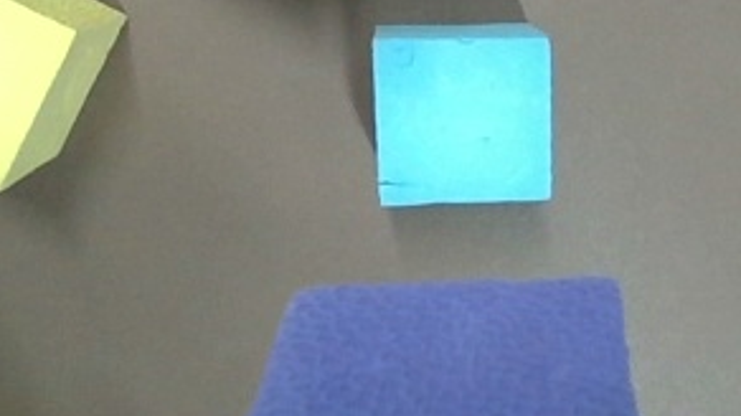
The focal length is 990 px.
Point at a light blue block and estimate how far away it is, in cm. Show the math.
Pixel: (460, 92)
Opposite edges: (460, 27), (465, 202)
Span in pixels = sqrt((465 - 460)**2 + (202 - 27)**2) = 175 px
Physical span ~ 6.1 cm
Distance from the camera = focal length * physical span / span in pixels = 990 * 6.1 / 175 = 34.5 cm
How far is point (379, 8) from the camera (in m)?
0.392
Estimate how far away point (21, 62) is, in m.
0.324
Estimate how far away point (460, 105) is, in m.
0.342
